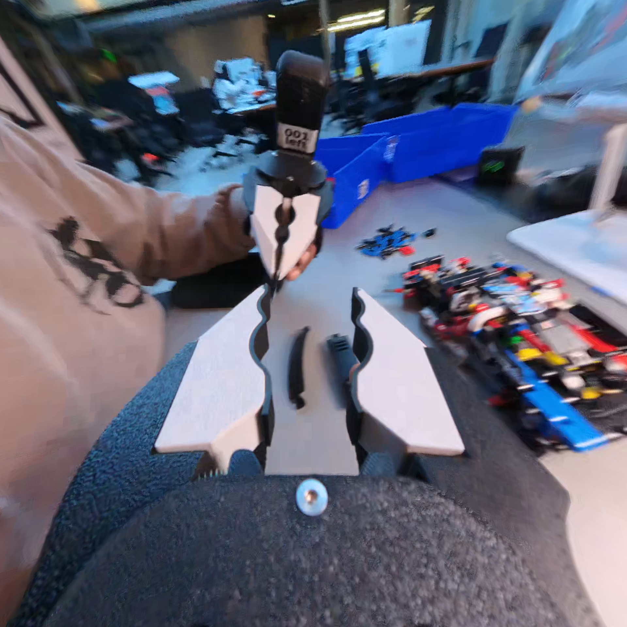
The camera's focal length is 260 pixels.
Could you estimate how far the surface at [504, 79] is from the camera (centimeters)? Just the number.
433.1
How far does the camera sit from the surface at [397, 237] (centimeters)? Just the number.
44.3
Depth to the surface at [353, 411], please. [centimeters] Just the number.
7.4
